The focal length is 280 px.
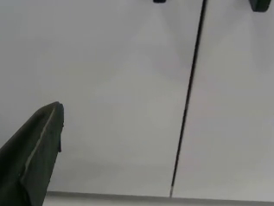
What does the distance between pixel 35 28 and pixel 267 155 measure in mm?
302

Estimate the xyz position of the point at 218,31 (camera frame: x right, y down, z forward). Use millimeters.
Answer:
(65, -57, 225)

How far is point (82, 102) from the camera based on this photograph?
1.024 ft

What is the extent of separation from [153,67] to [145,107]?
0.192ft

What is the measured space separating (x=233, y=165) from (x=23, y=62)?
0.946 feet

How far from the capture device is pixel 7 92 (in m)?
0.315

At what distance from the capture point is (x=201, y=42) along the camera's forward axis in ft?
0.770

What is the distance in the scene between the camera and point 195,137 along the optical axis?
335 mm

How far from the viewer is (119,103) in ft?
0.999

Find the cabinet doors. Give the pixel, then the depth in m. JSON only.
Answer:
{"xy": [92, 68], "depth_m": 0.273}

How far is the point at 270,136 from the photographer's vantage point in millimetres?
318

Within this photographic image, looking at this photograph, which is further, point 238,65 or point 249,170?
point 249,170

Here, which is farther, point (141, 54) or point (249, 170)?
point (249, 170)

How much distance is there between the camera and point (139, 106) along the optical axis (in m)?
0.304

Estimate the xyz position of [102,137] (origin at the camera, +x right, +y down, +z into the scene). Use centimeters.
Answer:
(-4.3, 4.5, 35.9)

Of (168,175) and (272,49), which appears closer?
(272,49)

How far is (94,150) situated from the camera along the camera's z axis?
1.256 feet

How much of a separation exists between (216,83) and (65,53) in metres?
0.143
